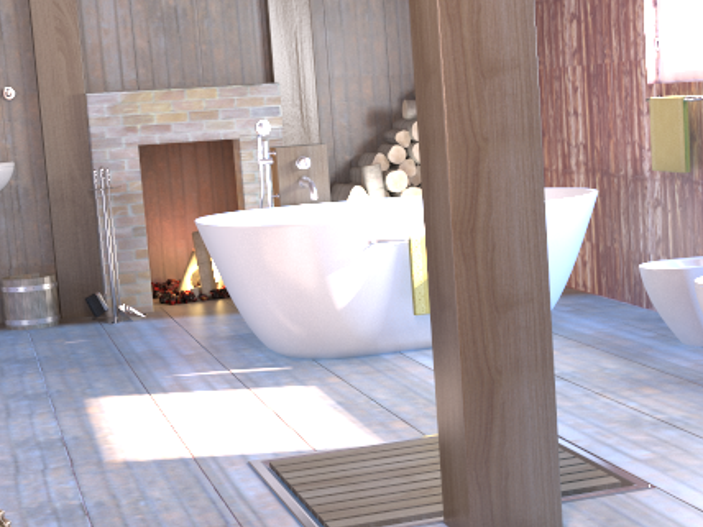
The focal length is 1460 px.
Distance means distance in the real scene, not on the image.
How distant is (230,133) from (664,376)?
385 centimetres

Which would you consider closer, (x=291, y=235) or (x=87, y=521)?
(x=87, y=521)

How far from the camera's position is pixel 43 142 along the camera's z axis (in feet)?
28.5

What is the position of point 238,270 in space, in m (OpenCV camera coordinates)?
(-0.50, 0.03, 6.63)

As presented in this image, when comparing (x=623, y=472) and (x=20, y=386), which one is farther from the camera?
(x=20, y=386)

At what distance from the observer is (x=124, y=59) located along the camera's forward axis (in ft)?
29.0

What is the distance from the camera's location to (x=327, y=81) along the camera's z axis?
9.14 metres

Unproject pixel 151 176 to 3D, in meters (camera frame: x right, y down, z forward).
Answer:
(-1.34, -0.59, 10.10)

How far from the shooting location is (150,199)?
10.1m

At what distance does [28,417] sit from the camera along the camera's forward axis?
19.5 feet

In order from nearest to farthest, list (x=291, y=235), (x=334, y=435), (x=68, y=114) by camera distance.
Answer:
(x=334, y=435)
(x=291, y=235)
(x=68, y=114)

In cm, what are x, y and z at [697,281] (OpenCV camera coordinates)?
(134, 7, 557)

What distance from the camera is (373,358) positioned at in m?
6.66

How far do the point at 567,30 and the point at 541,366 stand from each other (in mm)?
4821

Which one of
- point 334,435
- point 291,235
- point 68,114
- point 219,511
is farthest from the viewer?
point 68,114

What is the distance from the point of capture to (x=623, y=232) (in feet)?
25.4

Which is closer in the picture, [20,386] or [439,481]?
[439,481]

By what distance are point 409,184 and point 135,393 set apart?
10.3ft

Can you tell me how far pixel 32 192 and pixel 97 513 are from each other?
4.62 metres

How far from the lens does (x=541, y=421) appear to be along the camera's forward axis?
12.4 ft

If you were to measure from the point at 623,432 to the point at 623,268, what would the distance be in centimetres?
302

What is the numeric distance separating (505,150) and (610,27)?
421 centimetres

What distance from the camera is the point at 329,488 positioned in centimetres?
445
